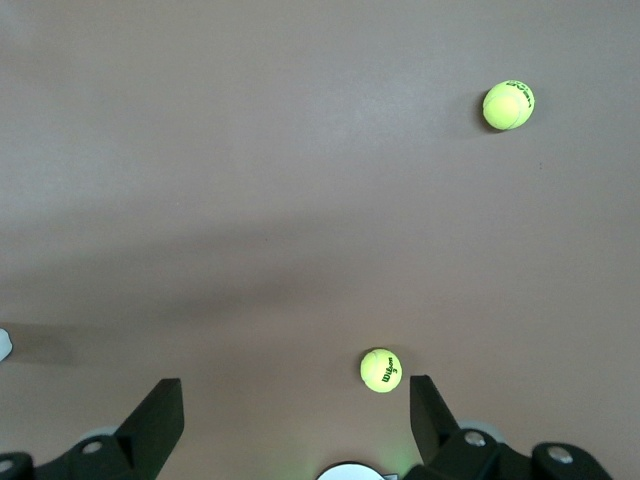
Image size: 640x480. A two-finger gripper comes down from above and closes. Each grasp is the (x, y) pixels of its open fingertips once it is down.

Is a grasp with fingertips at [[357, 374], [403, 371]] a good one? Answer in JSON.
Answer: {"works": true}

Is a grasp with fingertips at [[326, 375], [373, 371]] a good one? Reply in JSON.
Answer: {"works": false, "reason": "finger_hits_object"}

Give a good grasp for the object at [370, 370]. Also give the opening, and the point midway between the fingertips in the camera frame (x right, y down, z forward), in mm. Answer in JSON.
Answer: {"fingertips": [[355, 373], [405, 362]], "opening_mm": 85, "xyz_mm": [96, 209, 640]}

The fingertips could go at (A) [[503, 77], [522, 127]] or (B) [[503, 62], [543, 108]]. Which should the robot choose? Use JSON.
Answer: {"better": "A", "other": "slips"}

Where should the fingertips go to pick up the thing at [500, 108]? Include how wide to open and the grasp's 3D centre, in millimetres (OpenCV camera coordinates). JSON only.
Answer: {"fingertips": [[499, 76], [509, 135]], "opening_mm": 85, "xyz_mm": [261, -193, 549]}

